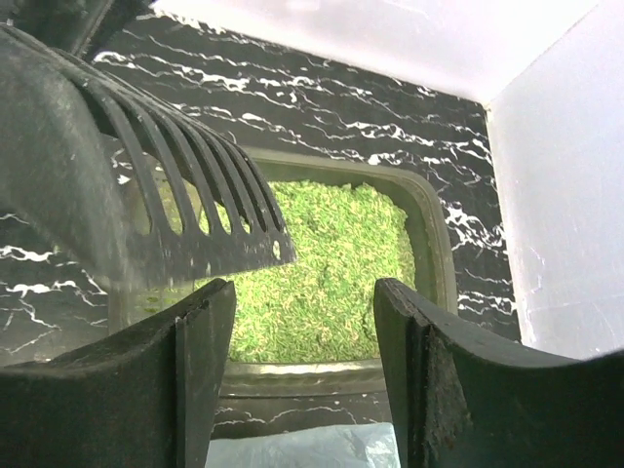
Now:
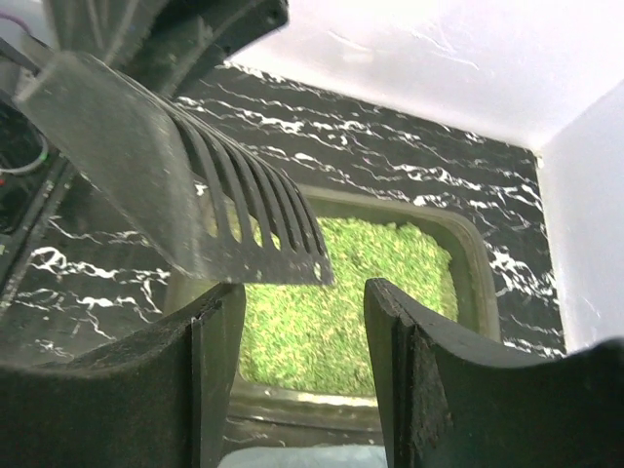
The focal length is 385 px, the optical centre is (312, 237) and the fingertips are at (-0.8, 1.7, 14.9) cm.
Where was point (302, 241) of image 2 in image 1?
[257, 219]
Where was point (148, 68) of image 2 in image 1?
[50, 17]
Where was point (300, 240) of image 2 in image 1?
[255, 218]
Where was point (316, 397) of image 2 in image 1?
[279, 368]
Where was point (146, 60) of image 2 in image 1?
[48, 7]
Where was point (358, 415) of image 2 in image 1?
[323, 381]
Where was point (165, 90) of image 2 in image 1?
[77, 44]
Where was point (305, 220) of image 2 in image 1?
[259, 194]
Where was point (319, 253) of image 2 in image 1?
[277, 228]
